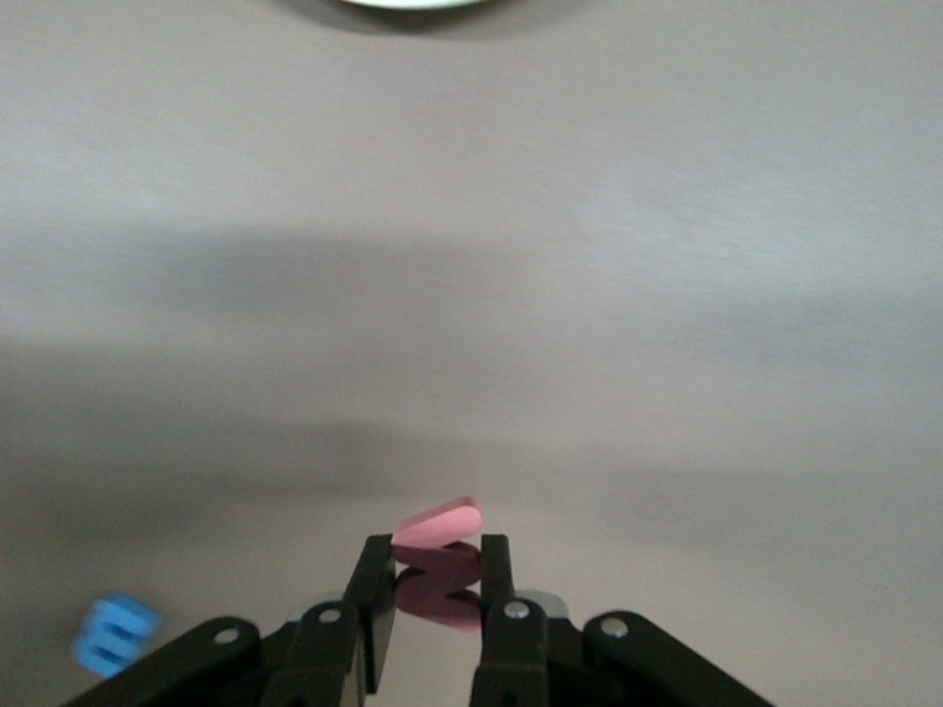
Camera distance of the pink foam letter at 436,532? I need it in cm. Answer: I'd say 14.8 cm.
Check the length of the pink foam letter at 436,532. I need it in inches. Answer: I make the pink foam letter at 436,532 about 1.0 in.
